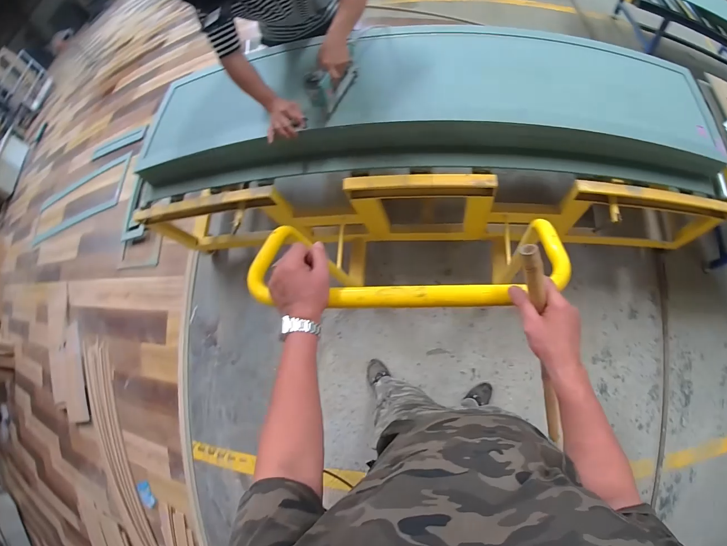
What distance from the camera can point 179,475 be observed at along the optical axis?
1487mm

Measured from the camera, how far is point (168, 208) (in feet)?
3.748

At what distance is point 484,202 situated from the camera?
1010 millimetres

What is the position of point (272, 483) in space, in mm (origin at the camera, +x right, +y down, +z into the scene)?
(-113, 229, 322)

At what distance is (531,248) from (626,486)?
14.31 inches

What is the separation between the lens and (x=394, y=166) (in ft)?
3.320

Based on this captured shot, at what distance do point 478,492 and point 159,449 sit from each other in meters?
2.028

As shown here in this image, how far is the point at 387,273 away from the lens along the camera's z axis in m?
1.556

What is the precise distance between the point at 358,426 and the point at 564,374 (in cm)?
118.0

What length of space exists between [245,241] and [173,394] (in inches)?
36.21

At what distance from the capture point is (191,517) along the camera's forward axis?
1408 millimetres

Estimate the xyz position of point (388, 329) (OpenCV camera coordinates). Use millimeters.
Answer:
(105, 243, 1469)

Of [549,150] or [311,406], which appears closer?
[311,406]

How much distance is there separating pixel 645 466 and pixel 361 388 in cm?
142.4

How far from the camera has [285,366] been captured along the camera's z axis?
46.2 cm

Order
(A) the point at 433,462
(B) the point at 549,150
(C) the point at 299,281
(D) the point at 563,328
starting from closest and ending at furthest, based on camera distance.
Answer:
(A) the point at 433,462, (D) the point at 563,328, (C) the point at 299,281, (B) the point at 549,150

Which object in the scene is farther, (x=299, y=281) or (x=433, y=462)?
(x=299, y=281)

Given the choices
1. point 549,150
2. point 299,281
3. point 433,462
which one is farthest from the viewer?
point 549,150

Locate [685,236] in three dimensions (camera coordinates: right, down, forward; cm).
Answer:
(129.6, -18.5, 93.7)

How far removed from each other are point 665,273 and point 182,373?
8.324 ft

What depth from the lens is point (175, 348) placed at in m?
1.658

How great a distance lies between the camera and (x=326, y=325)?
150.8 centimetres
